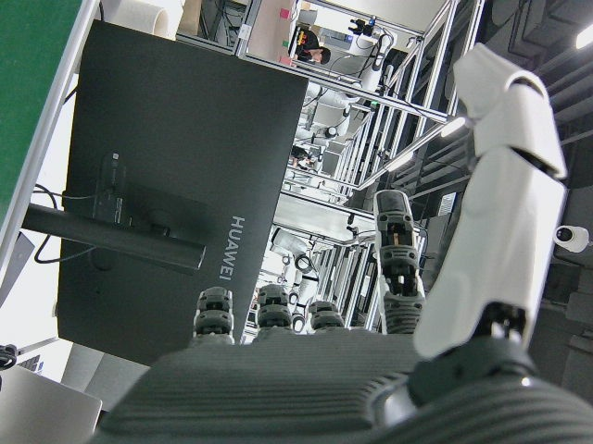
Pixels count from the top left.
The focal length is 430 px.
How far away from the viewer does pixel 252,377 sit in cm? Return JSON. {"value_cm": 9.3}
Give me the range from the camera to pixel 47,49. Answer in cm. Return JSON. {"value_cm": 23.1}
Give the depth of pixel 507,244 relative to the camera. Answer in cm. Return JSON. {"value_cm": 8.1}
